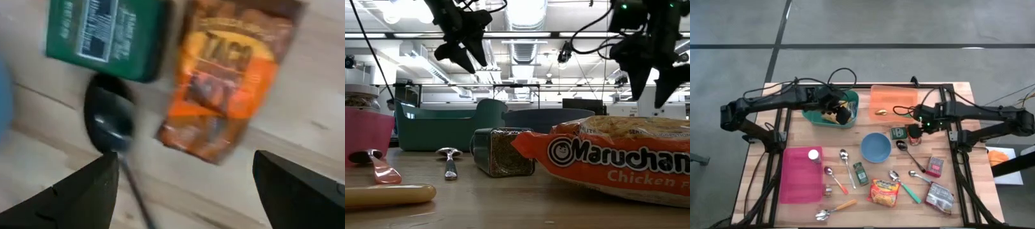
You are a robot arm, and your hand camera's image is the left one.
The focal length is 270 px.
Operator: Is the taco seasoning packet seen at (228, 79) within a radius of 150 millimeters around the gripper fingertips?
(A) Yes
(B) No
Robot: (A) Yes
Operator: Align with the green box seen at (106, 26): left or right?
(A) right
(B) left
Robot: (B) left
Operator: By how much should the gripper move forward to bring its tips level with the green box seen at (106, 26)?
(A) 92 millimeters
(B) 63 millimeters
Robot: (A) 92 millimeters
